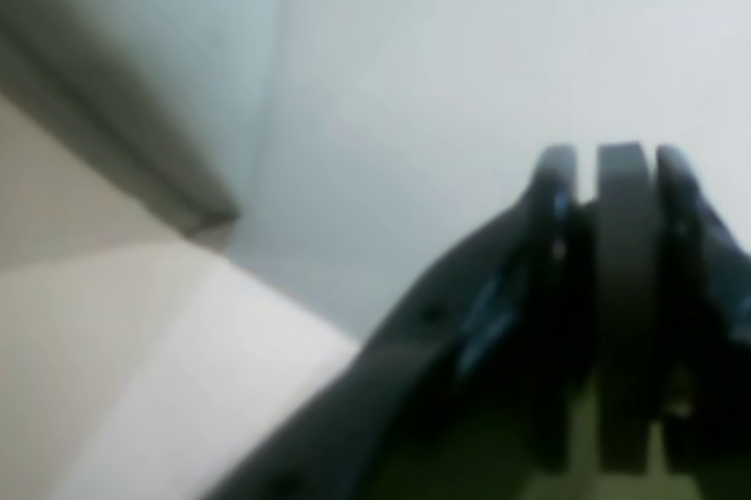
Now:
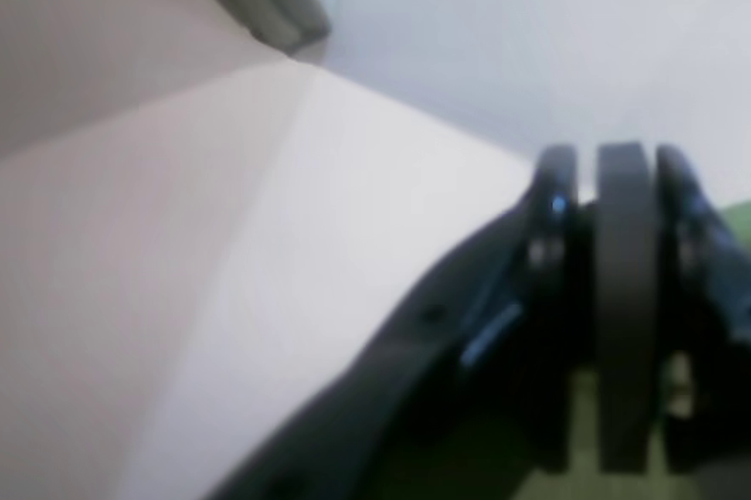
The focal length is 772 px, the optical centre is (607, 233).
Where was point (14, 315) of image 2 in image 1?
out of view
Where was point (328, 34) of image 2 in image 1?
[234, 218]
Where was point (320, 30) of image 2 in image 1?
[226, 214]
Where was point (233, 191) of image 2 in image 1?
[93, 393]
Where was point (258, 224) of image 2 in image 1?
[118, 438]
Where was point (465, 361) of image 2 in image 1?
on the gripper
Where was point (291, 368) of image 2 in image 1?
out of view
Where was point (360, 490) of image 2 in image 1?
on the gripper
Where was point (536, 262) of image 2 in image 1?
on the gripper
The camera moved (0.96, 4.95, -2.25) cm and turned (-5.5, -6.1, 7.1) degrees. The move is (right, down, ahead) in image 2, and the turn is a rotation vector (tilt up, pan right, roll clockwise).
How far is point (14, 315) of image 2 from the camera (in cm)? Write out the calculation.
Match in image 1: out of view, so can't triangulate
Estimated depth ≈ 23.2 cm
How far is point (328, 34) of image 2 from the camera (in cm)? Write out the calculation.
Match in image 1: (234, 218)
Lens distortion: small
With the camera's turn undone = (234, 218) rotated by (5.5, 6.1, -7.1) degrees = (326, 185)
Shift in y = 185 − 34 = 151 px
Pixels from centre = 185 − 233 = -48 px
Depth = (focal length × move down − pixels from centre × move ahead) ÷ shift = (772 × 4.95 − (-48) × (-2.25)) ÷ 151 = (3821.4 − 108) ÷ 151 = 3713.4 ÷ 151 = 24.6 cm
